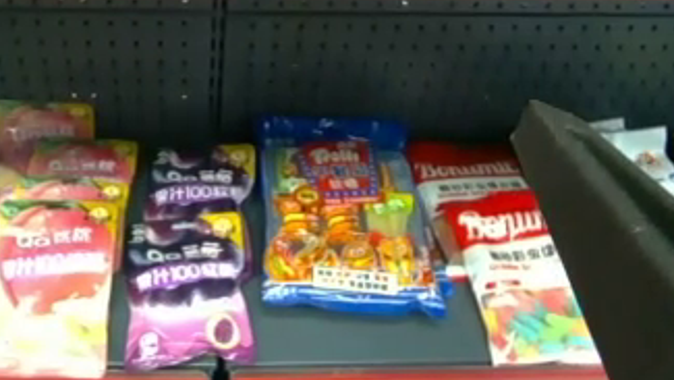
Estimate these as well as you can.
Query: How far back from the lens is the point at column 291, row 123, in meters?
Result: It's 0.732 meters away.
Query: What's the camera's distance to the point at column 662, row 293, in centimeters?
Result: 9.5 centimeters, roughly.
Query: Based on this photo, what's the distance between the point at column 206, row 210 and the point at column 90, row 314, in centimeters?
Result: approx 15.6 centimeters
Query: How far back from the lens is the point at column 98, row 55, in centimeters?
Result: Its depth is about 65.1 centimeters.
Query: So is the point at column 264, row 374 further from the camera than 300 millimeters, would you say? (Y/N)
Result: Y
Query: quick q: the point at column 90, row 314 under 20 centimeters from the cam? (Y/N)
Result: N
